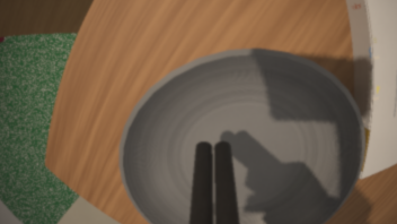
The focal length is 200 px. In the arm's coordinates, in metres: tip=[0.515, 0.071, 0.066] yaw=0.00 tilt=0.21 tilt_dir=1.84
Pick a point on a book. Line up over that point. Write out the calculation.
Book: pixel (395, 50)
Spot straight below the gripper: (215, 129)
Error right in the picture ≈ 0.126 m
Error up in the picture ≈ 0.061 m
Picture right, in the arm's axes = (cos(yaw), sin(yaw)) = (cos(0.00), sin(0.00)) = (1.000, 0.000)
Picture up, in the arm's axes = (-sin(yaw), cos(yaw)) = (0.000, 1.000)
Move = error right · picture right + error up · picture up = 0.126 · (1.000, 0.000) + 0.061 · (0.000, 1.000) = (0.126, 0.061) m
Target = tip + move = (0.515, 0.071) + (0.126, 0.061) = (0.641, 0.132) m
Distance to move = √(0.126² + 0.061²) = 0.140 m
Already lined up (within 0.02 m)? 0.140 ≥ 0.02, so no
